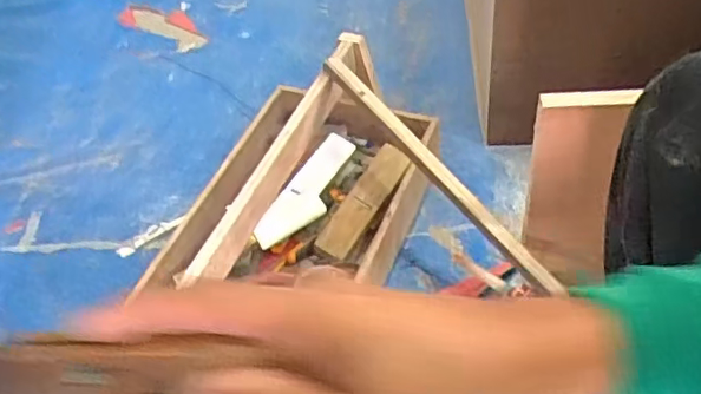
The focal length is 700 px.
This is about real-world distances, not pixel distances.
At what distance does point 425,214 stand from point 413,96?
253 mm

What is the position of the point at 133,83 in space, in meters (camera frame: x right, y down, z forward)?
(-0.403, -0.212, 1.298)

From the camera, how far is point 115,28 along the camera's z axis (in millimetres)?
1432

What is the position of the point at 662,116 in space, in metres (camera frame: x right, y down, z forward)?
(0.215, -0.056, 0.480)

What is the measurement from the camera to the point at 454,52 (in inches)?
50.37

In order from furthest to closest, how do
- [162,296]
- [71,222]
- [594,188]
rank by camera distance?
[71,222] → [594,188] → [162,296]

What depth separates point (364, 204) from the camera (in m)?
0.979

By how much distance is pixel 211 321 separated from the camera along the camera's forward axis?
10.95 inches

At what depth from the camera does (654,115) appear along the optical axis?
48.8cm

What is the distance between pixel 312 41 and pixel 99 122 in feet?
1.390

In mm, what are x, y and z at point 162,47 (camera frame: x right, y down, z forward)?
(-364, -289, 1350)

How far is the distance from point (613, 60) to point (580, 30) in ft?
0.306

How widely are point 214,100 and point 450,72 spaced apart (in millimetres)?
418

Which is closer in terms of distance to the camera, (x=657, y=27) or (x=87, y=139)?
(x=657, y=27)

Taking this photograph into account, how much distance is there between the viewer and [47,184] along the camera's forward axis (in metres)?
1.139

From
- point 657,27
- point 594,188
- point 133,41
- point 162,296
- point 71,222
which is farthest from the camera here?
point 133,41

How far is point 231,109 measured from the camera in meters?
1.223

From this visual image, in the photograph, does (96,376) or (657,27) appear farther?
(657,27)

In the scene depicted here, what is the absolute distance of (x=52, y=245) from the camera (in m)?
1.043

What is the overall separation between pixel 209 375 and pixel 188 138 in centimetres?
94.3

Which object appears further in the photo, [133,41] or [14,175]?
[133,41]

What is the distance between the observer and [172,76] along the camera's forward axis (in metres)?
1.305

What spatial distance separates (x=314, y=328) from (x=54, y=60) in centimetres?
127.6
